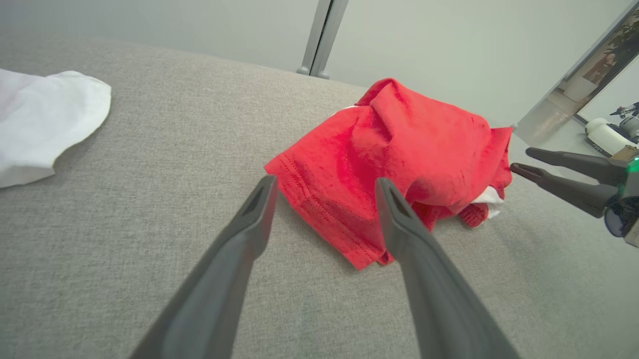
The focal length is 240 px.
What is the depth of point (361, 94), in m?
0.416
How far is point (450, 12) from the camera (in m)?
0.704
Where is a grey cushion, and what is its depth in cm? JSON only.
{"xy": [174, 124], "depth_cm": 21.8}
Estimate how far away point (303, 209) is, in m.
0.179
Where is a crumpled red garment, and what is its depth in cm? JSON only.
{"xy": [399, 150], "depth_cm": 16.6}
